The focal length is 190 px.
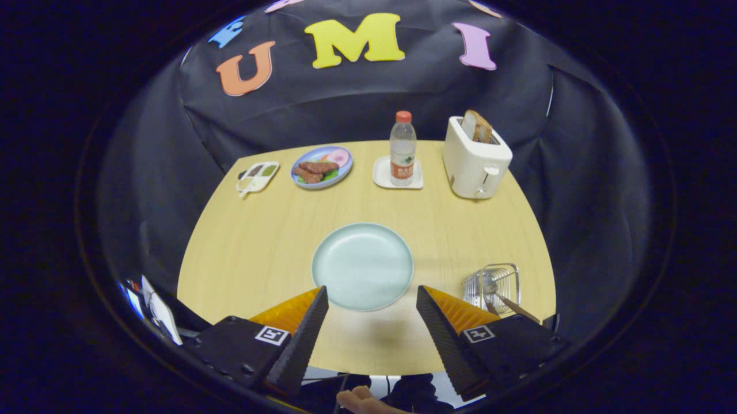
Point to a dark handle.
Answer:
(515, 307)

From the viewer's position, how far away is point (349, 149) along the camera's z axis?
2.114 ft

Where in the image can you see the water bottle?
[402, 148]

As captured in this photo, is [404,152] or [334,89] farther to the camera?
[334,89]

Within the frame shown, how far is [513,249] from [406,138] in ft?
1.280

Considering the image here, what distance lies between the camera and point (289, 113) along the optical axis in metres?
0.630

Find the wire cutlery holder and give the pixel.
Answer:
(493, 286)

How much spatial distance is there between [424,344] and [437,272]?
17.5cm

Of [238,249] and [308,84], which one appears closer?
[238,249]

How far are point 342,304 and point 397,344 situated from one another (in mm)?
138

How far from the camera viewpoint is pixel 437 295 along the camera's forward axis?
0.119 meters

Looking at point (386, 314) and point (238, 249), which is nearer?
point (386, 314)

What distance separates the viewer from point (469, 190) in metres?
0.419

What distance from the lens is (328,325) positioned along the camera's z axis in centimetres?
28.4

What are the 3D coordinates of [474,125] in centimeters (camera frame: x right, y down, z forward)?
(25.0, -24.5, 36.4)

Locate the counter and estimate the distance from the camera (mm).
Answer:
[259, 253], 396 mm

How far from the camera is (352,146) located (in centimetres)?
65.6

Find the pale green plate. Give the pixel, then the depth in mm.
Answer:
(363, 265), 364 mm

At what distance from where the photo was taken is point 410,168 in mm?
449

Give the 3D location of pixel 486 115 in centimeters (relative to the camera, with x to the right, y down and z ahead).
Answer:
(49.6, -48.2, 59.3)

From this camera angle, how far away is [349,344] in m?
0.255

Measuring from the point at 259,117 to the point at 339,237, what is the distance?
0.750m
